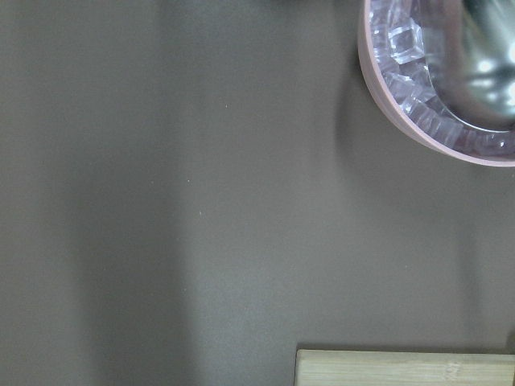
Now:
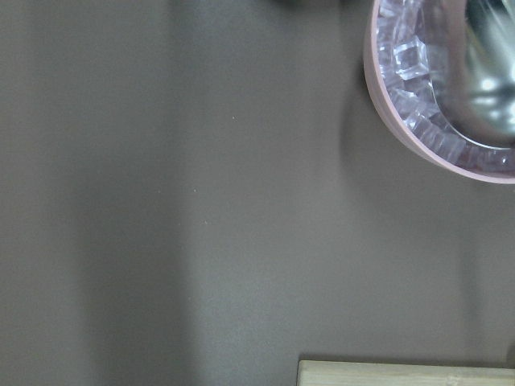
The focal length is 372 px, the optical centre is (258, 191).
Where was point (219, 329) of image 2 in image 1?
[215, 320]
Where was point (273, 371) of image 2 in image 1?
[272, 361]
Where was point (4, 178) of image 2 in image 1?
out of view
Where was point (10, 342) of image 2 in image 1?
out of view
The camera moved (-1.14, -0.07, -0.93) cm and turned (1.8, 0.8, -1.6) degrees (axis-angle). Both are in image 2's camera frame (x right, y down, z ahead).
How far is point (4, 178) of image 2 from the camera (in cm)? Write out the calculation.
Same point in image 1: out of view, so can't triangulate
Estimated depth ~ 34.3 cm
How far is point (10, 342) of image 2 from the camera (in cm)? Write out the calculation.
Same point in image 1: out of view, so can't triangulate
Estimated depth ~ 34.2 cm
